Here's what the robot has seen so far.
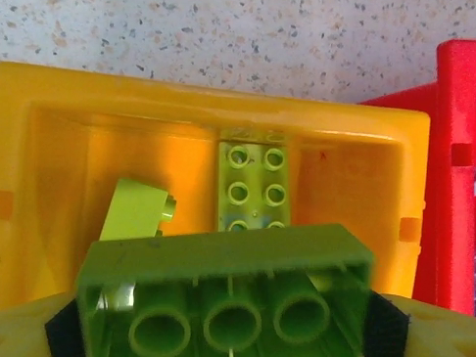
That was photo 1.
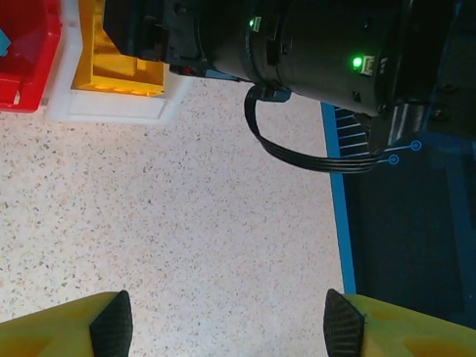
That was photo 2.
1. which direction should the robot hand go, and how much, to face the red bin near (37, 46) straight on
12.8 centimetres to the left, 3.3 centimetres up
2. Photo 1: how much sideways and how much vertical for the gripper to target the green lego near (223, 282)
0.1 centimetres to the left, 1.4 centimetres up
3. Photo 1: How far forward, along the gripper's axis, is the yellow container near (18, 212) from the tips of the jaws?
1.0 centimetres
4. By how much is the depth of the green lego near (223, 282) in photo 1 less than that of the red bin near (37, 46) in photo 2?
16.8 centimetres
